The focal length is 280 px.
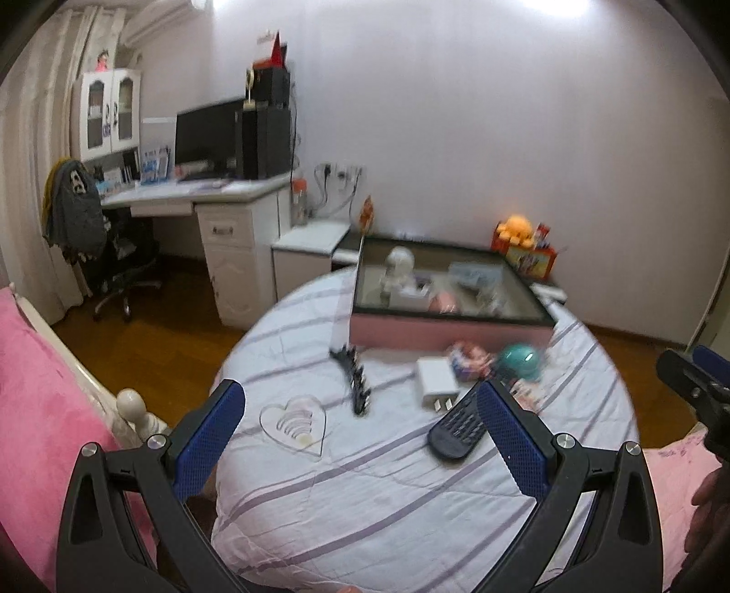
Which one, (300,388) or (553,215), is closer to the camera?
(300,388)

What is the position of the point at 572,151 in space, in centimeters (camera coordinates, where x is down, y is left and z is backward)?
(-81.7, -117.8, -104.0)

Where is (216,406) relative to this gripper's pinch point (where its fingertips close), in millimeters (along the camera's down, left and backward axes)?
(1, 48, 48)

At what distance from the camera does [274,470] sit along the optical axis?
0.200 meters

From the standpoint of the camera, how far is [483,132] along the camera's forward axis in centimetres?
114.1

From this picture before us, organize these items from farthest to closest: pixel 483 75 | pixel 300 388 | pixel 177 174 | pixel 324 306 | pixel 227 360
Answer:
pixel 177 174, pixel 483 75, pixel 324 306, pixel 227 360, pixel 300 388

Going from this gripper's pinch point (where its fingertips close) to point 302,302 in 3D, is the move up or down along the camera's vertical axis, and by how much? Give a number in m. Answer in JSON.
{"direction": "up", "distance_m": 0.032}

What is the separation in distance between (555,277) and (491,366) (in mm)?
1568

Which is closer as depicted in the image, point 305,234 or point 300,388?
point 300,388

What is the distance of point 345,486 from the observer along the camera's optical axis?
0.195m

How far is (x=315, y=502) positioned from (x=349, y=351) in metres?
0.180

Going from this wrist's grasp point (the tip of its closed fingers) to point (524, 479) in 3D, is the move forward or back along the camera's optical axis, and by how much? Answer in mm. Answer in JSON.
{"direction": "back", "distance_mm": 70}

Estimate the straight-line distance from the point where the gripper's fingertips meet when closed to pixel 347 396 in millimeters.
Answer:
160

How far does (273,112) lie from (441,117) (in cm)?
82.1

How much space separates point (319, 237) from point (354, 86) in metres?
0.838

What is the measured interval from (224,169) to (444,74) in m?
1.300

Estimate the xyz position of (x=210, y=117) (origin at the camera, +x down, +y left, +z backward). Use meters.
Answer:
(-1.032, 0.832, -1.170)

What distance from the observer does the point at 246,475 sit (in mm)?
193

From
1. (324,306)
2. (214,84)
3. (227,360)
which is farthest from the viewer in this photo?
(214,84)

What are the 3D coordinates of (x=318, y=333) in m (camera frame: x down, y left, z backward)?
(0.042, 0.051, -0.357)

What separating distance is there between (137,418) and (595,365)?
32.27 inches

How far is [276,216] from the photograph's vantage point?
128.9 cm

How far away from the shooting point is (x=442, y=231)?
147.0cm

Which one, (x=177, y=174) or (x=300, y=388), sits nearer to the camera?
(x=300, y=388)

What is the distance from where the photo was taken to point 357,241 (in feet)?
4.693

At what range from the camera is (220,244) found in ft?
3.761

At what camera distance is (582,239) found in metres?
1.273
